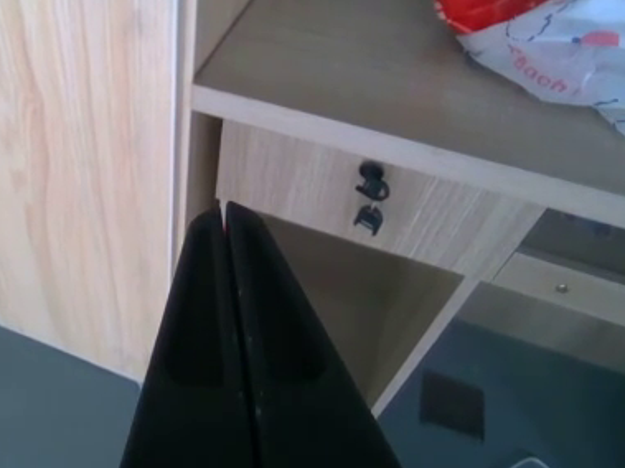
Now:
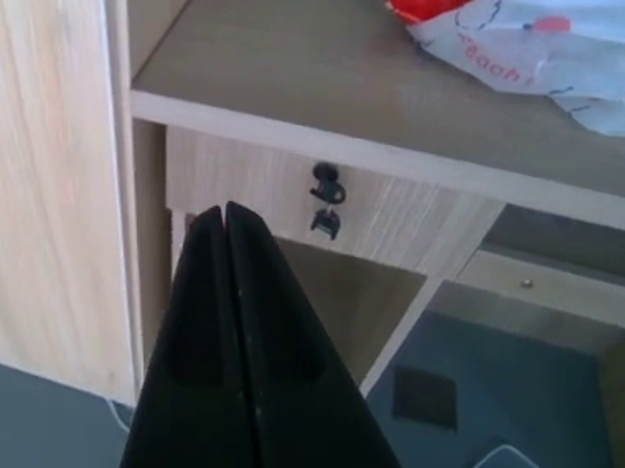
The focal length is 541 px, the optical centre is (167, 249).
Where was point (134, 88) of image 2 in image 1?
[196, 82]
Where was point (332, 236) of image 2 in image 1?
[373, 232]
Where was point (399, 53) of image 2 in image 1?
[450, 61]
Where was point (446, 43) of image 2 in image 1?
[495, 54]
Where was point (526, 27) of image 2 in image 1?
[575, 40]
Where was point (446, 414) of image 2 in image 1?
[473, 423]
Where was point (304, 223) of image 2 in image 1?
[347, 218]
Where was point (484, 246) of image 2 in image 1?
[521, 249]
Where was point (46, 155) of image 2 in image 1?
[108, 143]
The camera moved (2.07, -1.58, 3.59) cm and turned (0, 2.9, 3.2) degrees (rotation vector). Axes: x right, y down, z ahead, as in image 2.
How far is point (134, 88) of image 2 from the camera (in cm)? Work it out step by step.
Same point in image 1: (196, 82)
Lens distortion: small
With the camera's turn undone = (196, 82) rotated by (0, -2.9, -3.2) degrees = (159, 82)
Shift in x = 159 - 134 = 25 px
Pixels from centre = 159 - 167 = -8 px
Depth = (focal length * move right - pixels from centre * move ahead) / shift = (541 * 2.07 - (-8) * 3.59) / 25 = (1119.87 - (-28.72)) / 25 = 1148.59 / 25 = 45.9 cm
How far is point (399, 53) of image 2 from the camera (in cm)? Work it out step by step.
Same point in image 1: (450, 61)
Lens distortion: small
With the camera's turn undone = (450, 61) rotated by (0, -2.9, -3.2) degrees = (405, 51)
Shift in x = 405 - 399 = 6 px, too small to triangulate
Estimated depth: about 49.4 cm
